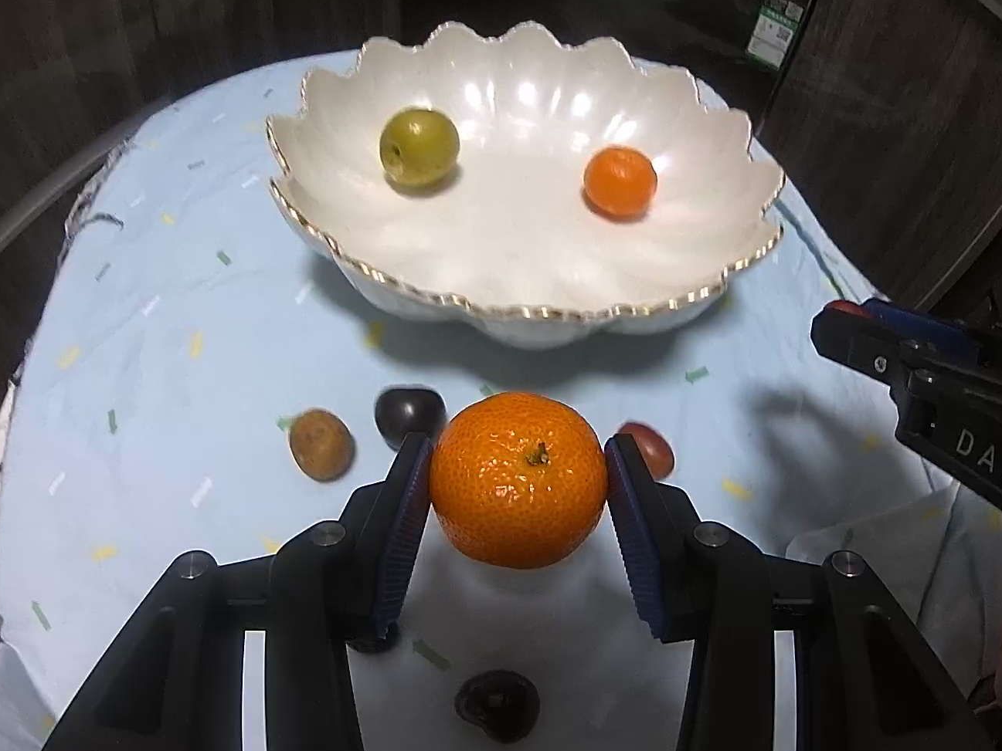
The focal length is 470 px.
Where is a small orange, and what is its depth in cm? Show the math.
Location: (620, 182)
Edges: (585, 170), (654, 197)
Apparent span = √((654 − 585)² + (197 − 170)²) = 74 px
Physical span ≈ 4.4 cm
Distance = focal length × physical span ÷ apparent span = 470 × 4.4 ÷ 74 = 27.9 cm
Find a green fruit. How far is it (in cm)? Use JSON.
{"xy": [419, 147], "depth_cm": 24.7}
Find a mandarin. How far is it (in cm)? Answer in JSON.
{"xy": [517, 479], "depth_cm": 9.7}
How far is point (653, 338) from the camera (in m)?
0.23
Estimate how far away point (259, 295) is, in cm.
22.4
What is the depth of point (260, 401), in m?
0.19
